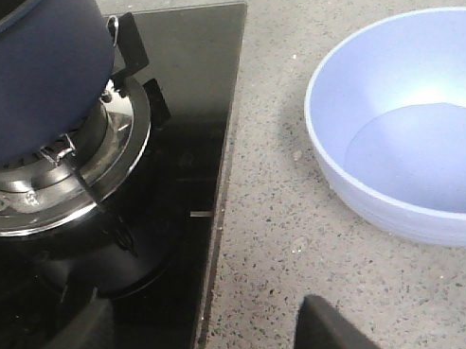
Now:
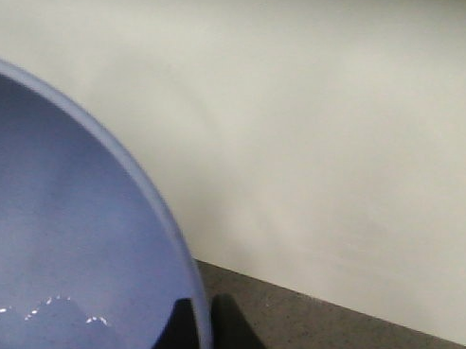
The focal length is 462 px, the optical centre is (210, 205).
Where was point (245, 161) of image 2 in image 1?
out of view
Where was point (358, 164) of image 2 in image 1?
out of view
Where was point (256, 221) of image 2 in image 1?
out of view
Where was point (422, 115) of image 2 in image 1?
out of view
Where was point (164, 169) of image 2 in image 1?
out of view
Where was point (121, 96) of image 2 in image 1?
out of view
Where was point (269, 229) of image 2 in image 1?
out of view
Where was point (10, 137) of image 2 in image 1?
out of view
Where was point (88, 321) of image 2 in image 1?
out of view
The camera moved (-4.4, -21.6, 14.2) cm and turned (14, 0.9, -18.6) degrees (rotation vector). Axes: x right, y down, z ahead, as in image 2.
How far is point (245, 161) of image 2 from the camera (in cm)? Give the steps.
Match in image 1: out of view, so can't triangulate
Depth by eye: about 37.1 cm
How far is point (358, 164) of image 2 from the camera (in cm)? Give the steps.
Match in image 1: out of view, so can't triangulate
Depth by eye: about 34.5 cm
